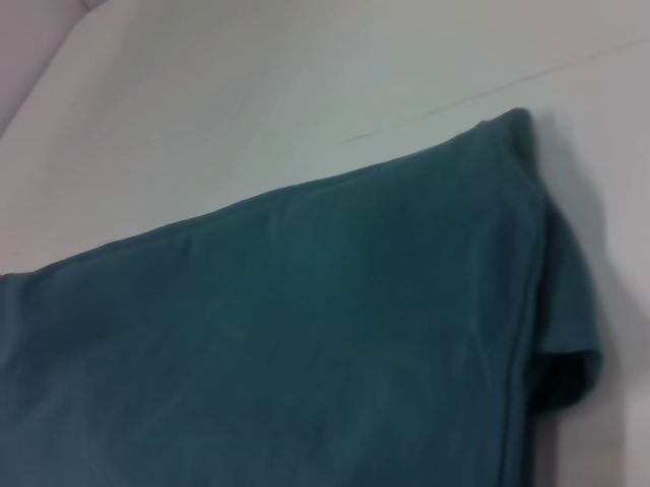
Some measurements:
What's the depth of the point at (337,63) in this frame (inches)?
19.4in
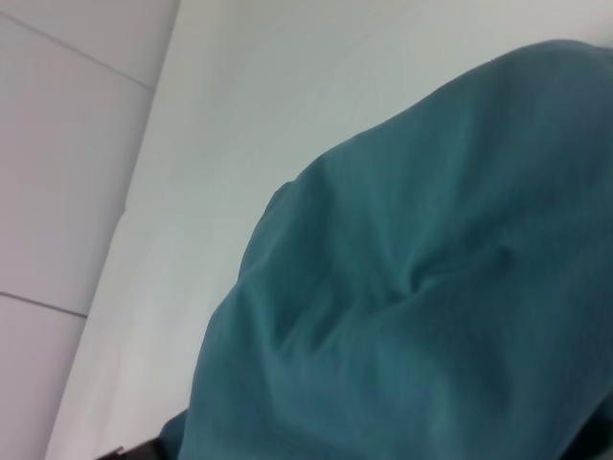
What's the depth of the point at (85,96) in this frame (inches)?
35.1in
